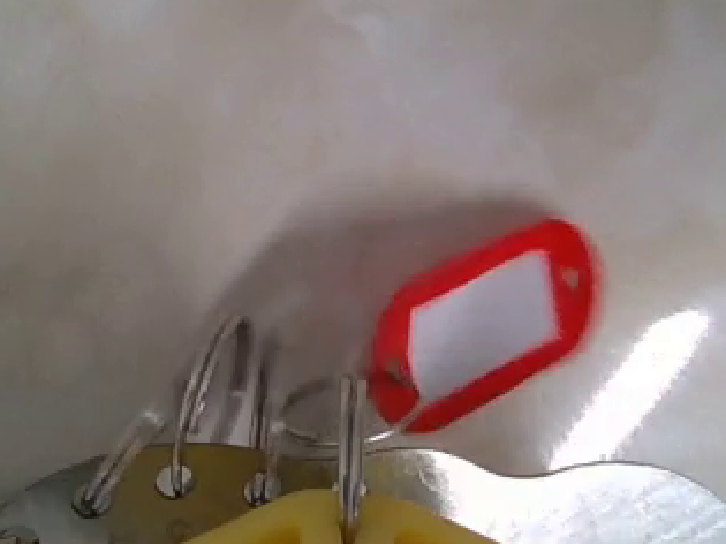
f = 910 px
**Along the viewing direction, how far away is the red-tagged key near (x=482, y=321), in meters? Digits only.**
0.135

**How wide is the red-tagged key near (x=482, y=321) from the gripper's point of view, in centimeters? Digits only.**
2.2

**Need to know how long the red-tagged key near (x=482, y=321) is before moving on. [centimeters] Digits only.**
4.0

